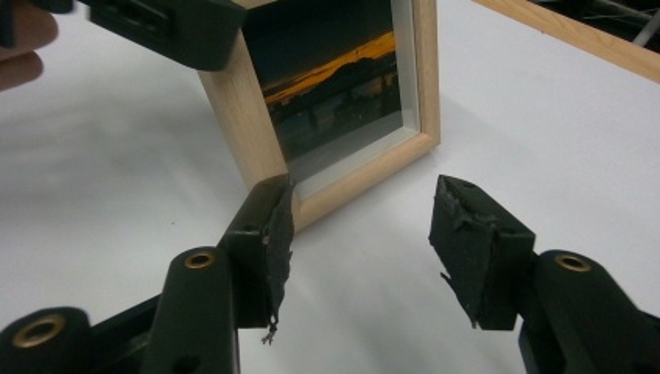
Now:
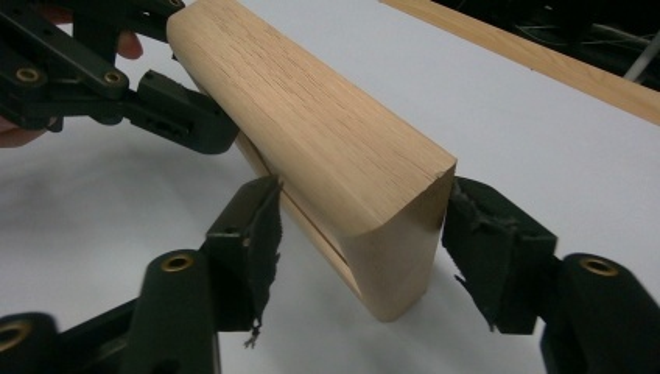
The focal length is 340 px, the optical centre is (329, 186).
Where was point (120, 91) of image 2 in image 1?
moved
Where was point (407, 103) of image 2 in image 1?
hidden
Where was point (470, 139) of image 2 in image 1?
[483, 98]
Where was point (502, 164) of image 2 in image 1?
[514, 122]
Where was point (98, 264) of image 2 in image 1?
[121, 213]
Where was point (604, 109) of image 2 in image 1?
[615, 71]
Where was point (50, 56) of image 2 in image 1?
moved
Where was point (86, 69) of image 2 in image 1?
moved
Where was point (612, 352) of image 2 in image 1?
on the gripper
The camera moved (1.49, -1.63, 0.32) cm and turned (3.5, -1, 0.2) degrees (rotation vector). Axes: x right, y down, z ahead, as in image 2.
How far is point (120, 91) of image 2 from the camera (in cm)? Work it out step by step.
In image 1: it moved, so can't triangulate
Depth ~ 11.6 cm
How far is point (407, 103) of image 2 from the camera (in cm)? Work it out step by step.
In image 1: hidden, so can't triangulate
Depth ~ 28.7 cm
